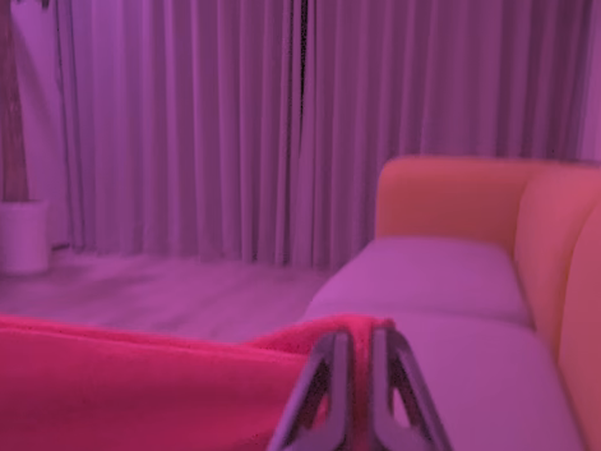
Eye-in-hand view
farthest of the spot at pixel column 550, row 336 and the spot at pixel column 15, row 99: the spot at pixel column 15, row 99
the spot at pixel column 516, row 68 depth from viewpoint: 3.2 m
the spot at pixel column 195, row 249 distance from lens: 3.8 m
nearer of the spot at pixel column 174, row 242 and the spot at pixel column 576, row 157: the spot at pixel column 576, row 157
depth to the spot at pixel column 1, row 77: 3.2 m
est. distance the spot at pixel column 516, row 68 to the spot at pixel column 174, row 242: 2.2 m
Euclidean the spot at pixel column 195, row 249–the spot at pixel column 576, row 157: 2.2 m
